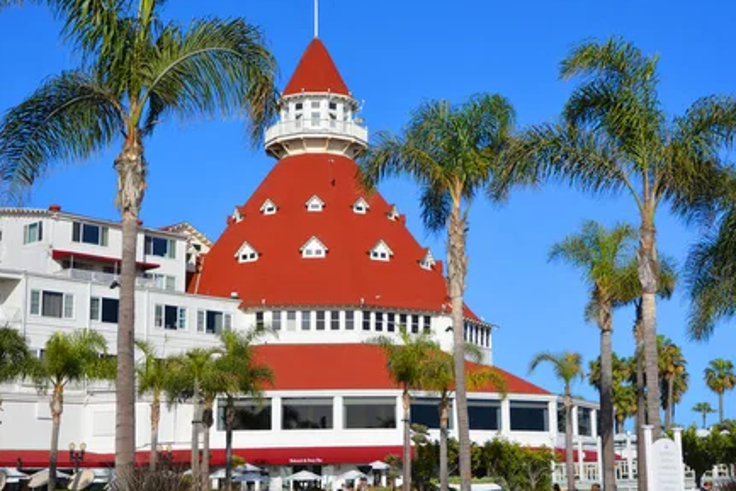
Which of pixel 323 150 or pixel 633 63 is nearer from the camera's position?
pixel 633 63

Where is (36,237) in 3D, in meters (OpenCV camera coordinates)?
(-19.16, -0.49, 64.95)

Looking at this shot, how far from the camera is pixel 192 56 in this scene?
73.5ft

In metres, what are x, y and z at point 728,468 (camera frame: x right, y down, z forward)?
(18.73, 11.58, 57.24)

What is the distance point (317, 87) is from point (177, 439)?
2742 centimetres

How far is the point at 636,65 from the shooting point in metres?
28.4

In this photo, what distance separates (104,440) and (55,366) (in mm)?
15552

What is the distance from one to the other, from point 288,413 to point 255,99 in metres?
38.9

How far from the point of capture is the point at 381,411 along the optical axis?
59.6 meters

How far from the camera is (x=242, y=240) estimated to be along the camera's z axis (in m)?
72.7

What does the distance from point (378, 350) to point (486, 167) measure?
3263 cm

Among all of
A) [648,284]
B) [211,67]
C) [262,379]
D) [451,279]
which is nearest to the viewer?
[211,67]

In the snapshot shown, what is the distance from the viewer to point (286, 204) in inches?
2848

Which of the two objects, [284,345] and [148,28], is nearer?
[148,28]

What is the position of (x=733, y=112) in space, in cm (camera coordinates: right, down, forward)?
(939, -341, 2828)

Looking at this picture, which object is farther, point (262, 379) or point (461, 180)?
point (262, 379)

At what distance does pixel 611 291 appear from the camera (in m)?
42.7

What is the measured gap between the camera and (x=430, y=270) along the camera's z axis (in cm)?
7184

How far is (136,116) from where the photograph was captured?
22062mm

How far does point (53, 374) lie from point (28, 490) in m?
9.52

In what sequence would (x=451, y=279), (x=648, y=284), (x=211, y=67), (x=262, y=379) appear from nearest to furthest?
1. (x=211, y=67)
2. (x=648, y=284)
3. (x=451, y=279)
4. (x=262, y=379)

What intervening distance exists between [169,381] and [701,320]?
26348 mm

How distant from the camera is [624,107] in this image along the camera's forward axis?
28.1 m
